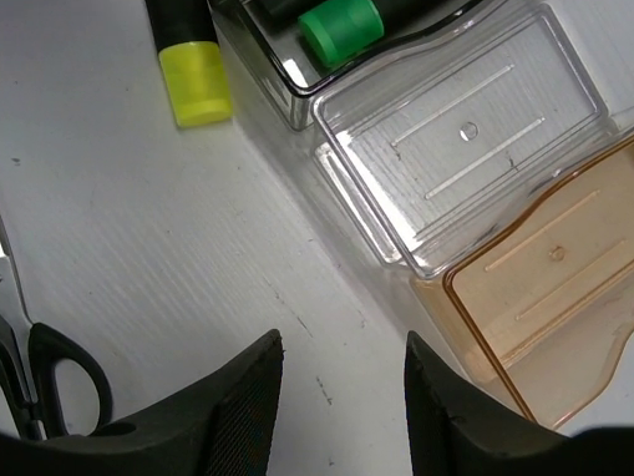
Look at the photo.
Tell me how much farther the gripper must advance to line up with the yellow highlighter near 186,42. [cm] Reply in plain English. Moving straight along its axis, the tool tip reaches the level of the yellow highlighter near 186,42 after 13.7 cm.
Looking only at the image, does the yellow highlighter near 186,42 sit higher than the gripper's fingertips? Yes.
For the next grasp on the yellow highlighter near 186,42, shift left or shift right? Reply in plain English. In this image, the yellow highlighter near 186,42 sits on the gripper's left.
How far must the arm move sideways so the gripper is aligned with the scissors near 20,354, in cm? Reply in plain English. The off-center distance of the scissors near 20,354 from the gripper centerline is 14.9 cm left.
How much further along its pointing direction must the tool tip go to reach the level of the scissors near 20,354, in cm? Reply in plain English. The forward offset of the scissors near 20,354 from the gripper's fingertips along the tool axis is 3.2 cm.
